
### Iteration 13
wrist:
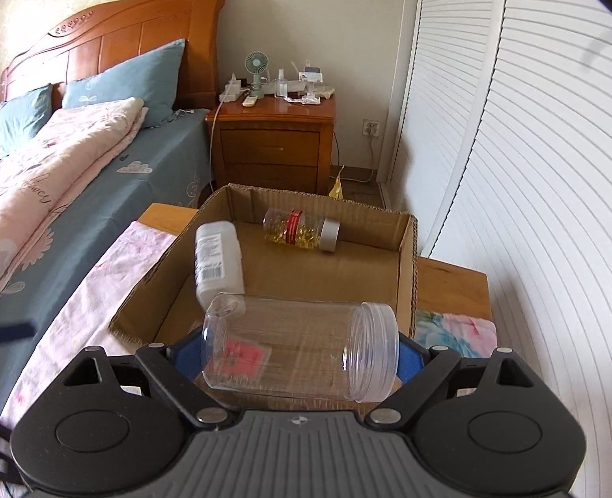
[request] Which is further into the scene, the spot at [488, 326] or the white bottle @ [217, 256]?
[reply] The spot at [488, 326]
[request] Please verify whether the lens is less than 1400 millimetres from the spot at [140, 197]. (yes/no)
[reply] Yes

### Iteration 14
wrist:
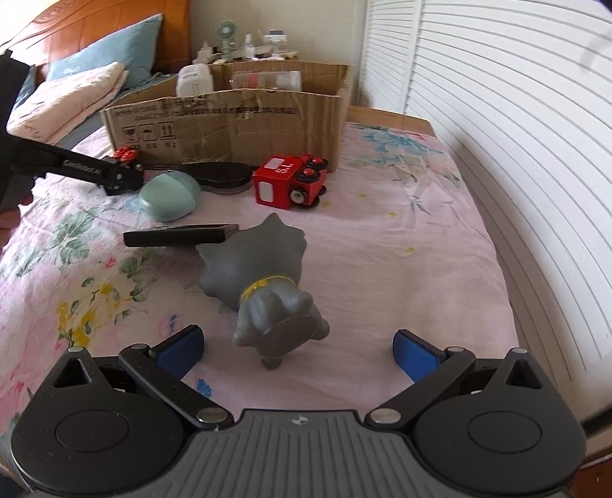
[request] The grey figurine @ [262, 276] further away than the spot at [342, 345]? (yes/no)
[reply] No
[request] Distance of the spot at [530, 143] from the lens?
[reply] 286 millimetres

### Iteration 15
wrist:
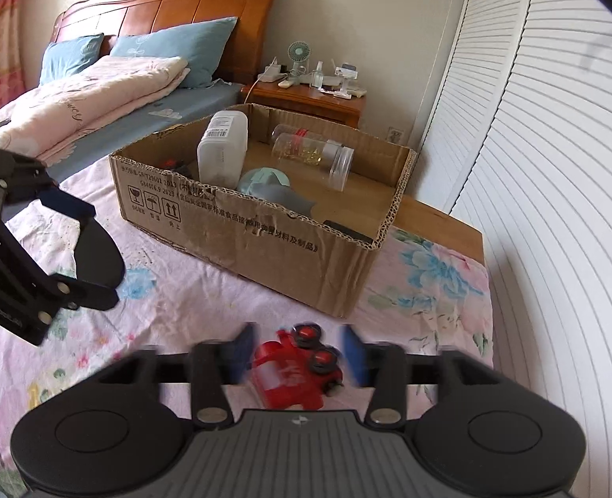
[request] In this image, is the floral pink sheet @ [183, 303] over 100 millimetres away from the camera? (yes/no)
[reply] Yes
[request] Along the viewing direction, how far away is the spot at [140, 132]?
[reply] 667 millimetres
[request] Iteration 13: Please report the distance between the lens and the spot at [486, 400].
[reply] 54 millimetres
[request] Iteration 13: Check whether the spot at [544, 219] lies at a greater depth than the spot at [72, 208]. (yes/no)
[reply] No
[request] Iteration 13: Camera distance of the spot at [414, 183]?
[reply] 1094 millimetres
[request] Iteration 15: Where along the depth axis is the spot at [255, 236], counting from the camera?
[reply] 202 millimetres
